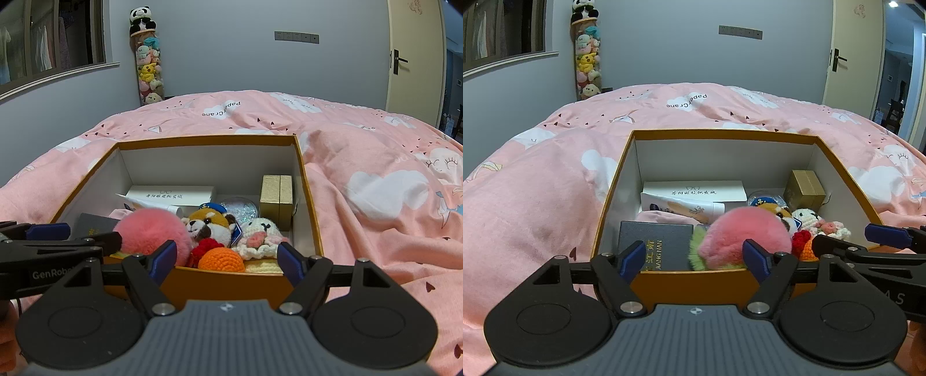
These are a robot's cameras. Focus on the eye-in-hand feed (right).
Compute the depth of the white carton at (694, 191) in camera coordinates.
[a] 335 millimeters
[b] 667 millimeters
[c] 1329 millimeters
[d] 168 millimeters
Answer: a
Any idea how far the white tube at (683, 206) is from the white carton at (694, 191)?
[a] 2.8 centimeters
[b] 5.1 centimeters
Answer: b
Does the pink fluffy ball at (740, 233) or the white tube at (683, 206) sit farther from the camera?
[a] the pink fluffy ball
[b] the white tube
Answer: b
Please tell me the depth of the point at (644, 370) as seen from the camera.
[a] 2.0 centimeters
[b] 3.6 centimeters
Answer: b
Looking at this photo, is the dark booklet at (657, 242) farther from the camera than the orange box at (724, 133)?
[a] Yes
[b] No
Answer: b
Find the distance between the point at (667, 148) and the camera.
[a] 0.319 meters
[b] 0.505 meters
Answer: a
